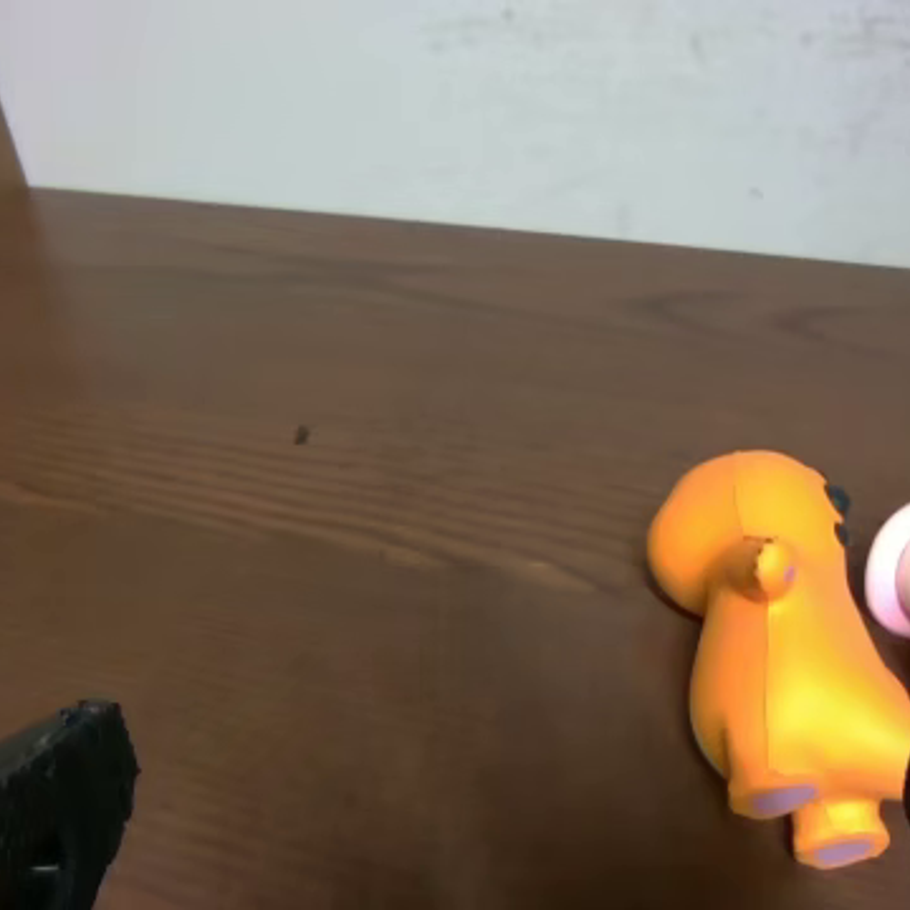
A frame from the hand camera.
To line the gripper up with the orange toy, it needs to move 8.2 cm to the right.
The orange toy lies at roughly 22.3 cm from the camera.
